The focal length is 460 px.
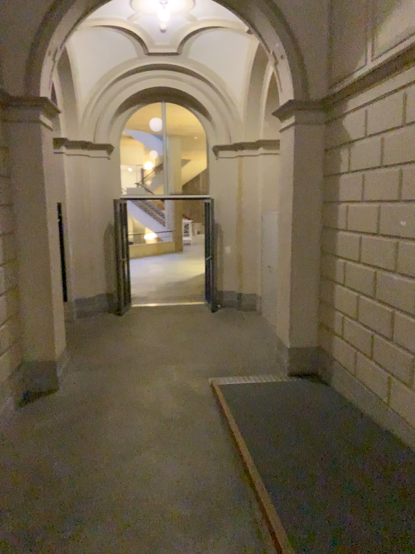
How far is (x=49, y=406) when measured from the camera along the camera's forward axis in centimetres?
460

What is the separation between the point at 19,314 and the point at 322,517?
3.52 meters

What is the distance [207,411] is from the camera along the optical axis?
4574 mm

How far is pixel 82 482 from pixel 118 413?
3.65 ft

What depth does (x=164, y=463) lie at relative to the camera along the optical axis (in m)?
3.66

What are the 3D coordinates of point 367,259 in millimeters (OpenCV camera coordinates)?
(1426, -99, 4086)

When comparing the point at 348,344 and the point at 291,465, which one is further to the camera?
the point at 348,344

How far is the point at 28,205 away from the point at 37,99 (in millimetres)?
1069

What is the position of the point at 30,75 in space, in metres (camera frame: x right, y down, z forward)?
(-1.75, -1.94, 4.58)

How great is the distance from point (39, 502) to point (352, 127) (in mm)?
4078

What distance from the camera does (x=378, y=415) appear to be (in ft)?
12.9

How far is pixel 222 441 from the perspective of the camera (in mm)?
4000

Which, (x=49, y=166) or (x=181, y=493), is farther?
(x=49, y=166)

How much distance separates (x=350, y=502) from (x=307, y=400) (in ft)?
6.06

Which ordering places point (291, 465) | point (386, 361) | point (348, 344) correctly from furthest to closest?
1. point (348, 344)
2. point (386, 361)
3. point (291, 465)

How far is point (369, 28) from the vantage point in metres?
3.95

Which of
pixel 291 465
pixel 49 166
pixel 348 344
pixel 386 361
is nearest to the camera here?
pixel 291 465

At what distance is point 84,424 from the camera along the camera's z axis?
4.28m

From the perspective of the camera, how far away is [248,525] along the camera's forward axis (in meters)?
2.94

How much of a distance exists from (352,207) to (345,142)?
0.67m

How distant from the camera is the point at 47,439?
4.01 metres

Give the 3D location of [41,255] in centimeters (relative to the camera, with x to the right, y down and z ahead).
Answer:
(-176, -17, 491)

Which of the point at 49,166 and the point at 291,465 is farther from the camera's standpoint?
the point at 49,166
